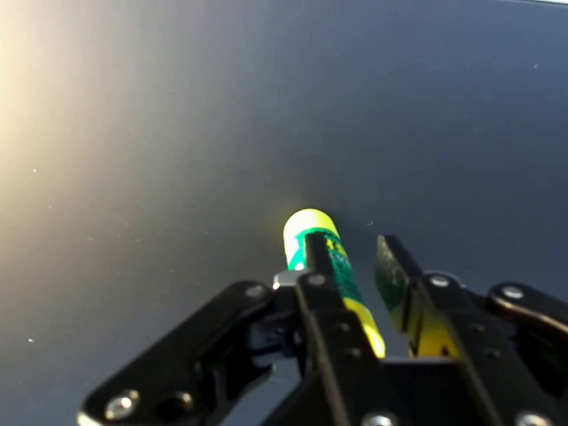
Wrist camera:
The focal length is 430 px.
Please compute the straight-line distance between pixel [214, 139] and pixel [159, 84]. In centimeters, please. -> approx 4.1 cm
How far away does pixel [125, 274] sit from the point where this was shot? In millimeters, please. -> Estimated at 267 mm.
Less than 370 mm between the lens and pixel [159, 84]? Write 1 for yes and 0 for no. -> 1
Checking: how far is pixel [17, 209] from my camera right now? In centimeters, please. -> Estimated at 25.2 cm.
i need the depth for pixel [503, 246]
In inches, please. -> Estimated at 10.7 in.
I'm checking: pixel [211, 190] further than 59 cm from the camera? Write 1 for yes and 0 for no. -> 0
